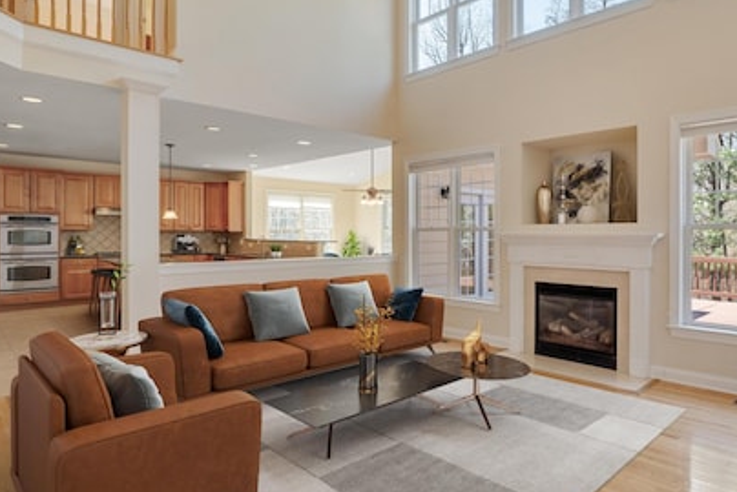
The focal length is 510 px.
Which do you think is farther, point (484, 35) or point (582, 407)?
point (484, 35)

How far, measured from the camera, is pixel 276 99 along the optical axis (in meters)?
5.73

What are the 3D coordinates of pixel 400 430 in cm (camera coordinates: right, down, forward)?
(24, 121, 348)

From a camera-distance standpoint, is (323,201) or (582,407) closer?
(582,407)

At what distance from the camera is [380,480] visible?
2856mm

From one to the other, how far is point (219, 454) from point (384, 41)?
5769 millimetres

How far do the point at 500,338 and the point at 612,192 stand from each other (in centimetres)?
206

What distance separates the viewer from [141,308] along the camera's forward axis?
192 inches

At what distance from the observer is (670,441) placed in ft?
10.0

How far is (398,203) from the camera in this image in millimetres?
6936

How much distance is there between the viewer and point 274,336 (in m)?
4.51

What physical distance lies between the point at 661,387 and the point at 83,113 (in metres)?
6.30

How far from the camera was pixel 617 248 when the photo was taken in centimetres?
443

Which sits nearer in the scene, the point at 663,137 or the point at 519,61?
the point at 663,137

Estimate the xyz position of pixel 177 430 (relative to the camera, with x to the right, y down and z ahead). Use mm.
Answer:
(-708, 700, 2168)

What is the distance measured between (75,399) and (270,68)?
14.3ft

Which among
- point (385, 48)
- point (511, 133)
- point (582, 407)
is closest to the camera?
point (582, 407)

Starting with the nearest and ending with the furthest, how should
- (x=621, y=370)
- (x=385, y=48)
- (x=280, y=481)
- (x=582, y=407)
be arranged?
(x=280, y=481) → (x=582, y=407) → (x=621, y=370) → (x=385, y=48)

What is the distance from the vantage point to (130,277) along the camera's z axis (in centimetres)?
480

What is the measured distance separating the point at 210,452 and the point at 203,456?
0.03 meters

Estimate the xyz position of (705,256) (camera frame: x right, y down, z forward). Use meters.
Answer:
(2.91, 0.09, 3.99)

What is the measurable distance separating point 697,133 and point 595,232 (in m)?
1.26

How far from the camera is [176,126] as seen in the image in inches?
249
